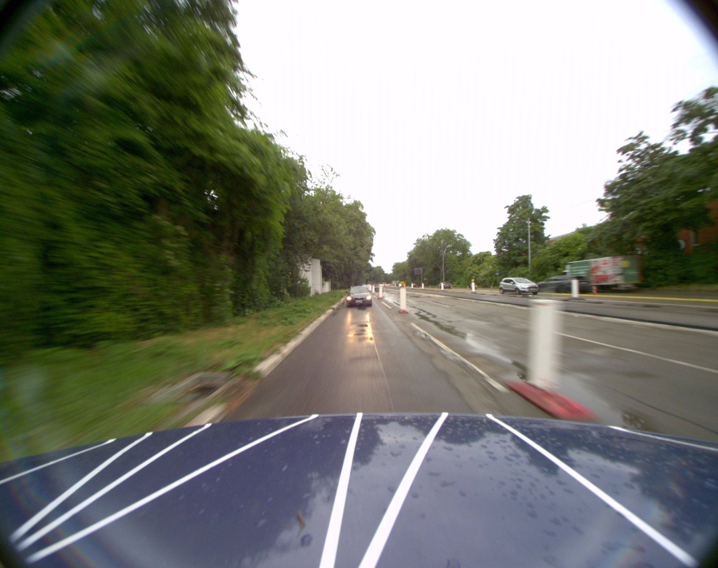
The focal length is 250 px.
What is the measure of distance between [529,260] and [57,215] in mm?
43645

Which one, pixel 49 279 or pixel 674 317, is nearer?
pixel 49 279

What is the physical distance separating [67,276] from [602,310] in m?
18.8

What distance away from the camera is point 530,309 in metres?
14.1

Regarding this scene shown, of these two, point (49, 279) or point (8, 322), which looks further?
point (49, 279)

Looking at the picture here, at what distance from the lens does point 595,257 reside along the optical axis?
86.7 ft

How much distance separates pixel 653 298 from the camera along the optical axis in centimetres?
1710

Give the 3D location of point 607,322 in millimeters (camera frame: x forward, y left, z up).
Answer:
(9465, -9290, -1327)

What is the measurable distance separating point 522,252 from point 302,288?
3389cm

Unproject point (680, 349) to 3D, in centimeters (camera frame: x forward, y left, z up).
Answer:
(584, -741, -143)

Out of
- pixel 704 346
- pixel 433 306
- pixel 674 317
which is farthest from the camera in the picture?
pixel 433 306

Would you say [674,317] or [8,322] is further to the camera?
[674,317]

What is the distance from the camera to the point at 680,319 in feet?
28.9

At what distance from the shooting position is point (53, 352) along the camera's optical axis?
192 inches

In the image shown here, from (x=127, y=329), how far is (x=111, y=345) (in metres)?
0.40

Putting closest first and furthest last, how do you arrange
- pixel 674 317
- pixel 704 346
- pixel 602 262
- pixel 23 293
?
1. pixel 23 293
2. pixel 704 346
3. pixel 674 317
4. pixel 602 262

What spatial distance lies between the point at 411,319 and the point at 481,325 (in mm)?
3241

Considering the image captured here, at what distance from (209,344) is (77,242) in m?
3.22

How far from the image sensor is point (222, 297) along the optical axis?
7370 millimetres

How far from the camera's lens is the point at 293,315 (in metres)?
10.9

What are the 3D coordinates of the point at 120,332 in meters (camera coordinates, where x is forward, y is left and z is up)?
(5.43, 5.17, -0.98)

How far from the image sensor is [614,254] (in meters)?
24.1

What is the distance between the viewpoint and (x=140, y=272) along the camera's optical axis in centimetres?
573
